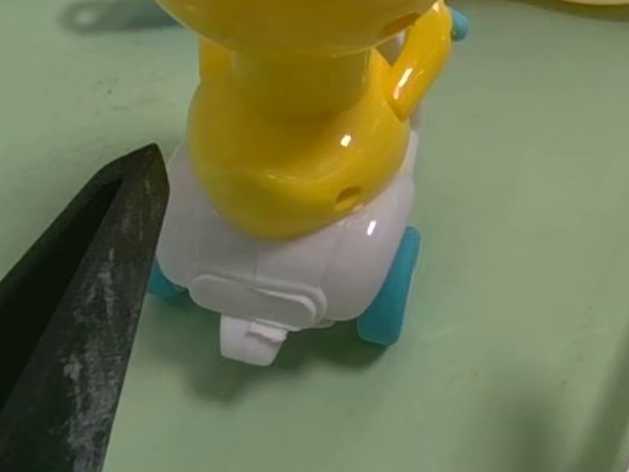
**Need the closer of the duck toy seen at <294, 49> and the spot at pixel <22, 380> to the camera.**
spot at pixel <22, 380>

**How far off is the spot at pixel <465, 388> from whoever took this picture, in cm? Number only.**
16.6

**Which is nearest the camera out of the spot at pixel <186, 247> and the spot at pixel <580, 264>?**
spot at pixel <186, 247>

**Report the depth value at the spot at pixel <170, 456>. In cm, please. Number only.**
16.0

**How far off is the spot at pixel <512, 450> from whoever took this picture, in cm? Number only.**
15.8

**How far from the duck toy seen at <294, 49> is the spot at pixel <580, 264>, in cm? Number only.**
10.2

